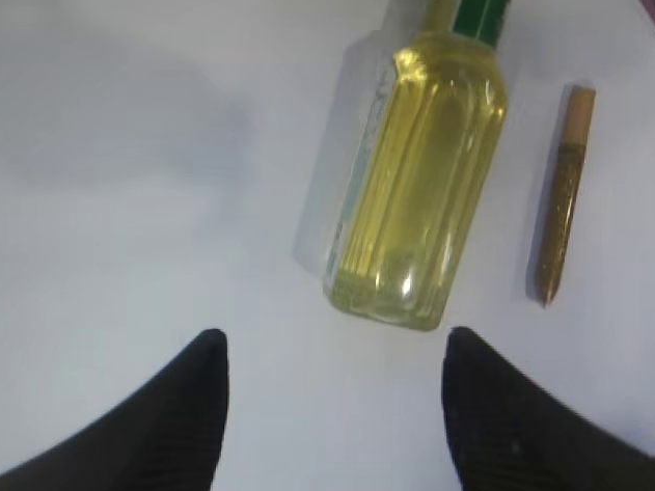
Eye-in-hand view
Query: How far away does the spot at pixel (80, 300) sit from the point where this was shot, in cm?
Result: about 29.2 cm
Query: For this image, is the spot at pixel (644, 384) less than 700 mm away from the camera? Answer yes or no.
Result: yes
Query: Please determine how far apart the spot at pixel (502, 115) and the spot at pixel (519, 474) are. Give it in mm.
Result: about 204 mm
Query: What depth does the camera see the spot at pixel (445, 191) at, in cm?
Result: about 25.9 cm
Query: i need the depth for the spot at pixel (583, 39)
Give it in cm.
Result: about 29.3 cm
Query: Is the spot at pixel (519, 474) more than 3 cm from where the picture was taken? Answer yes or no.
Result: yes
